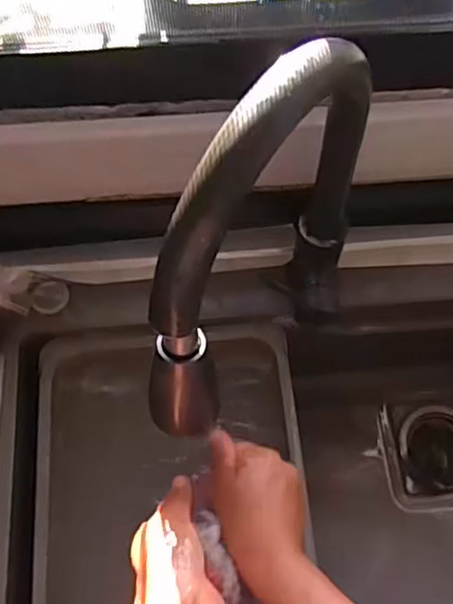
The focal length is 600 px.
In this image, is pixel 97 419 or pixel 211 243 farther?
pixel 97 419

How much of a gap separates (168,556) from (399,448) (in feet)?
1.53

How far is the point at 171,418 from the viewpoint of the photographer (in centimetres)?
43.1

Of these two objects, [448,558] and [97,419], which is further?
[448,558]

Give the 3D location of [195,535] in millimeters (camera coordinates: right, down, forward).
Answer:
(-22, 164, 419)

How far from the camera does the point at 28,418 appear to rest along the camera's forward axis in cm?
58.4

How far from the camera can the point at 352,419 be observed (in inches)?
31.09

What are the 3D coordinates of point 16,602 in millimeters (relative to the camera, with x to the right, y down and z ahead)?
(-179, 257, 510)

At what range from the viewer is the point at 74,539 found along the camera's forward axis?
541 millimetres

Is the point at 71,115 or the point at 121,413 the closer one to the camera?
the point at 71,115

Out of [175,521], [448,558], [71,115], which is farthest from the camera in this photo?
[448,558]

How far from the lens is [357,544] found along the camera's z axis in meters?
0.72

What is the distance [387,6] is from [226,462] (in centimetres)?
46.2

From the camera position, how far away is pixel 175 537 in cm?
41.1

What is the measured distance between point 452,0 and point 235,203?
1.458 feet

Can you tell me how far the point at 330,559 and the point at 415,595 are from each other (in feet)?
0.35

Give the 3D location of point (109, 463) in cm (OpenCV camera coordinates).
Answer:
(-11.1, 15.4, 57.3)

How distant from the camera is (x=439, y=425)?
77.9cm

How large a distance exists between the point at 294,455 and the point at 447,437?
297 mm

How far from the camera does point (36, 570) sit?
0.53 meters

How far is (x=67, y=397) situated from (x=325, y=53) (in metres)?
0.42

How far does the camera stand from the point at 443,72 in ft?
2.45

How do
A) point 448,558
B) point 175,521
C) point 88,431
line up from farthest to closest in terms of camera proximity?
1. point 448,558
2. point 88,431
3. point 175,521
